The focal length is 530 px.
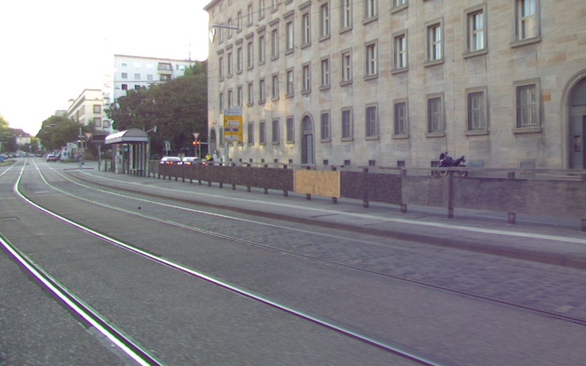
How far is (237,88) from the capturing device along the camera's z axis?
60797 mm

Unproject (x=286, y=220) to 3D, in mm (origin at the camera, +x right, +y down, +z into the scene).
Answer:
(-113, 814, 12080)

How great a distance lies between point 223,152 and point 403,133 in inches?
1030

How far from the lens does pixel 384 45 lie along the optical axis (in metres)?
34.1

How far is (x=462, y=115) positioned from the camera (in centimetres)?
2774

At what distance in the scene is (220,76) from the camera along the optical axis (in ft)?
219

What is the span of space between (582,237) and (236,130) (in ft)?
161

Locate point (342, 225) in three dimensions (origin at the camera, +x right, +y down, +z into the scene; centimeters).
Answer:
(99, 80, 1045)

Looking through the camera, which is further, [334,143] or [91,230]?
[334,143]

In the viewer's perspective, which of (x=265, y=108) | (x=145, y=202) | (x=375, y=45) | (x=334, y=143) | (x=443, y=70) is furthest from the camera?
(x=265, y=108)

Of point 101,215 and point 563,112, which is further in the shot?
point 563,112

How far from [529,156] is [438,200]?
50.4ft

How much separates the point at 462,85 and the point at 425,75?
3.31 metres

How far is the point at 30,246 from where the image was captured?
9.58m

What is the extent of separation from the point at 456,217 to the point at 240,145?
44.8 metres

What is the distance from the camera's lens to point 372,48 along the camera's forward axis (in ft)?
116

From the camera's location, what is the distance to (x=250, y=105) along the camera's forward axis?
189 ft

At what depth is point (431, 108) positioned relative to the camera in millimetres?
30263

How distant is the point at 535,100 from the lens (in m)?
23.3

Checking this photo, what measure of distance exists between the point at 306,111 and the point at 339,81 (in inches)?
236

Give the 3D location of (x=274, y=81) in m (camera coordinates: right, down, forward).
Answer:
(-1.71, -9.52, 51.51)

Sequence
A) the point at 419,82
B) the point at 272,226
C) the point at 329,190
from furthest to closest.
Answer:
1. the point at 419,82
2. the point at 329,190
3. the point at 272,226

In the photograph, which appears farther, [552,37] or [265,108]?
[265,108]
